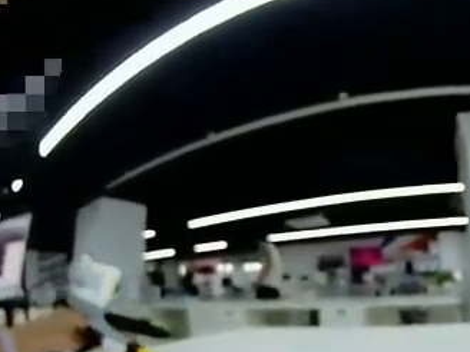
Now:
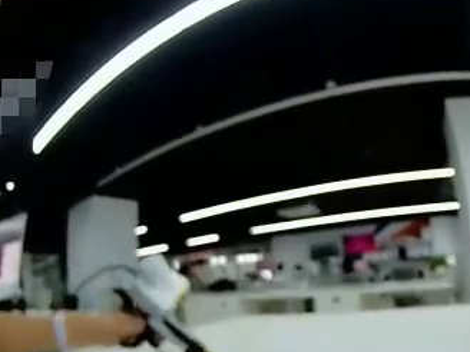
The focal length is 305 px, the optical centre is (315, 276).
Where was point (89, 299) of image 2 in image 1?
hidden
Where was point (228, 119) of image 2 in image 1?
[239, 127]
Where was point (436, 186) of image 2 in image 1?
[445, 201]
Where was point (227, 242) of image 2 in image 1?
[234, 250]
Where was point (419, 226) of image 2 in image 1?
[426, 240]
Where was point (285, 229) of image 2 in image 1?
[293, 239]
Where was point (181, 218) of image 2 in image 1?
[189, 224]
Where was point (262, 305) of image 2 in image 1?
[267, 316]
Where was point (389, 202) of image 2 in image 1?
[397, 215]
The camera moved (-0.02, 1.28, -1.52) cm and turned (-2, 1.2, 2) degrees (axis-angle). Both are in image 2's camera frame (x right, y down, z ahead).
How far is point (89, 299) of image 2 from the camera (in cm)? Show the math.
Match in image 1: hidden, so can't triangulate
Depth ~ 345.8 cm
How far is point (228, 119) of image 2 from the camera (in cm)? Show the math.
Match in image 1: (239, 127)
Lens distortion: too large to triangulate
Depth ~ 296.1 cm
